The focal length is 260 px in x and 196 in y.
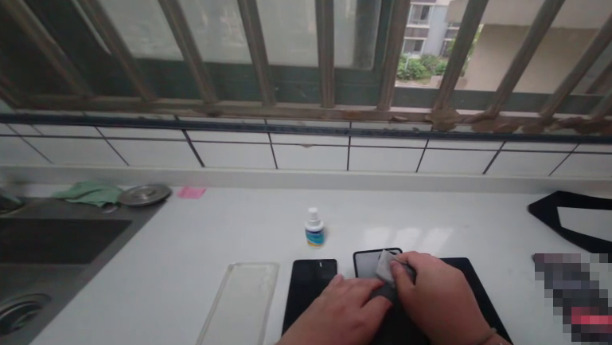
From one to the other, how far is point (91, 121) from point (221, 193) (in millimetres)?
261

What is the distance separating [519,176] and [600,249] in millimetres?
229

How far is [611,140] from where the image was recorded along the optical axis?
406mm

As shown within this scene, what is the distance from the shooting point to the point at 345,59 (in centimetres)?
53.8

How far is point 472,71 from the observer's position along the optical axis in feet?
7.578

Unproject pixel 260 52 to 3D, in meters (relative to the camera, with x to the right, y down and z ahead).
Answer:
(-0.060, -0.229, 0.424)

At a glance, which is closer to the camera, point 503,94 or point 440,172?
point 503,94

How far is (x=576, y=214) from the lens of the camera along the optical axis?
398 mm

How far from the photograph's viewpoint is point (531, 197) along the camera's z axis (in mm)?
469

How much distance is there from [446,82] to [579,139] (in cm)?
30.8

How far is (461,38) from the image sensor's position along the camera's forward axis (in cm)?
36.6

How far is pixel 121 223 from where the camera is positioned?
1.696 feet

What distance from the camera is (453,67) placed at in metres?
0.390

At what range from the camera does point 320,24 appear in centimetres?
38.7

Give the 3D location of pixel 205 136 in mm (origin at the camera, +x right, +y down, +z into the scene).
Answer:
(-180, -83, 531)

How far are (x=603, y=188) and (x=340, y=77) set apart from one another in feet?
2.219

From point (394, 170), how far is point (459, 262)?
27.2cm

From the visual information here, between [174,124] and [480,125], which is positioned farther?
[174,124]

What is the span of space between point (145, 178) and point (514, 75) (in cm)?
72.8

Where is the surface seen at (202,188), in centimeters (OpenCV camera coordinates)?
(-21.9, 5.2, 60.7)
